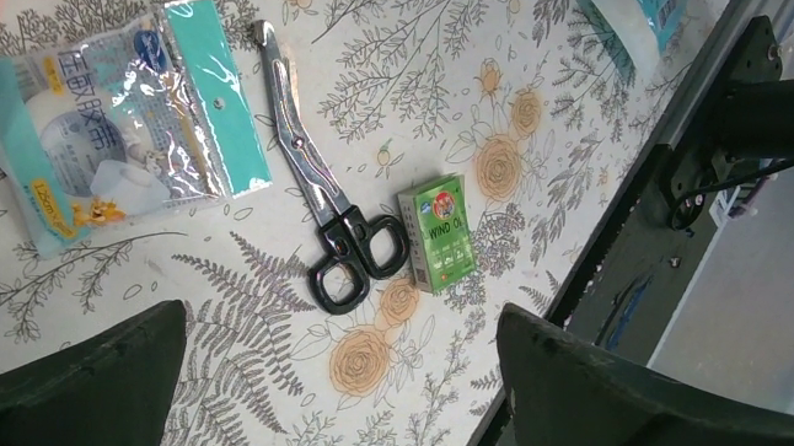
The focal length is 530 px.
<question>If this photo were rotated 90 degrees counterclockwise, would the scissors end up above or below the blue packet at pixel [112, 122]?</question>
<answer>Above.</answer>
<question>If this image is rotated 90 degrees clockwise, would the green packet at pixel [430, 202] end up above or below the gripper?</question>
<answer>Below.</answer>
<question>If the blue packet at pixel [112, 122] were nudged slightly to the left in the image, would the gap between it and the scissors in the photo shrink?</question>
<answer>No.</answer>
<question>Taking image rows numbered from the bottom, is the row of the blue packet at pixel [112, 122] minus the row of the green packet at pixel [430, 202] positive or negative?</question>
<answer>Positive.</answer>
